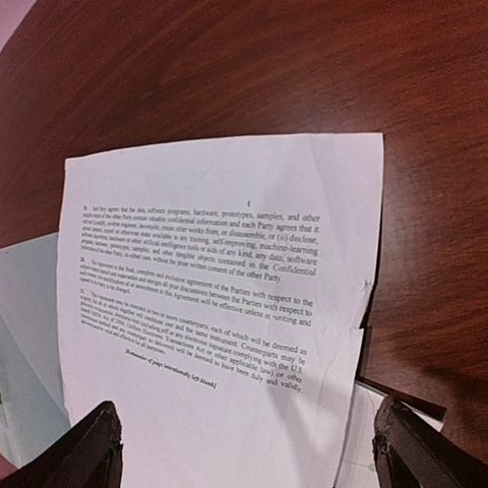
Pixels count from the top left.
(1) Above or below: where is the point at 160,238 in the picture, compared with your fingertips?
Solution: Above.
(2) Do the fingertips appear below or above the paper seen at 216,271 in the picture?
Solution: Below.
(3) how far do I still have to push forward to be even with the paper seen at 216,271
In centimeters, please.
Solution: Approx. 8.0cm.
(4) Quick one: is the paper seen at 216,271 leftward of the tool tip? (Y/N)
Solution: Y.
